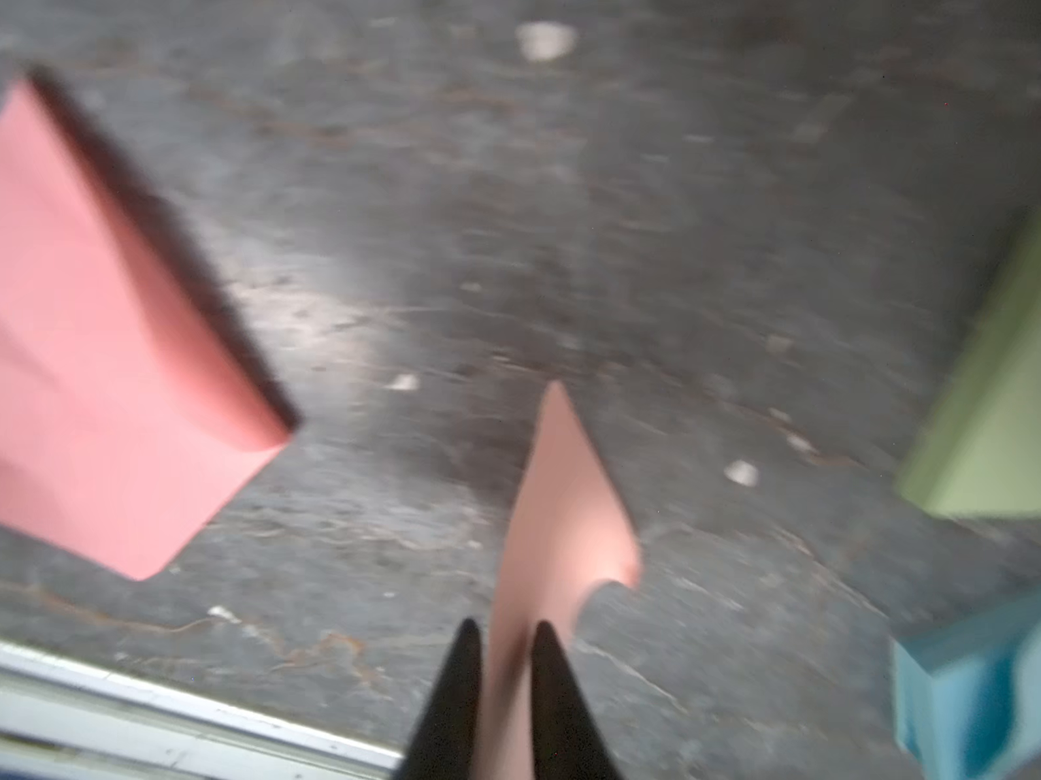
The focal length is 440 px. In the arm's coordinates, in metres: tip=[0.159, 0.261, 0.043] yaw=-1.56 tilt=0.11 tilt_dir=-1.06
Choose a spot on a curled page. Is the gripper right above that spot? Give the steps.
Curled page: at (93, 424)
Spot straight below the gripper: (514, 639)
Error right in the picture ~ -0.091 m
Error up in the picture ~ 0.039 m
Picture right, in the arm's axes = (cos(yaw), sin(yaw)) = (cos(-1.56), sin(-1.56)) = (0.011, -1.000)
Picture up, in the arm's axes = (-sin(yaw), cos(yaw)) = (1.000, 0.011)
Move = error right * picture right + error up * picture up = -0.091 * (0.011, -1.000) + 0.039 * (1.000, 0.011) = (0.038, 0.091) m
Goal = tip + move = (0.159, 0.261) + (0.038, 0.091) = (0.197, 0.352) m
Distance to move = sqrt(0.038**2 + 0.091**2) = 0.099 m
Lined up (within 0.02 m)? 0.099 >= 0.02, so no
